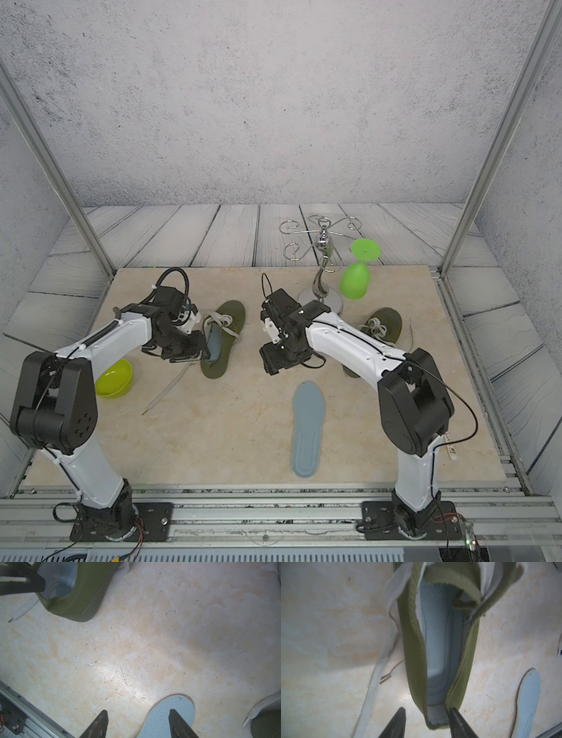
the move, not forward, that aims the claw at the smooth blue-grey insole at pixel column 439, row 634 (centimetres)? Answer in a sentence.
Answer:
Jog 2.1 centimetres to the right and 4.8 centimetres up.
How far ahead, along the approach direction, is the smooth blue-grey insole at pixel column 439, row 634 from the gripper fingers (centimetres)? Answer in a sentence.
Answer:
It's 6.8 centimetres.
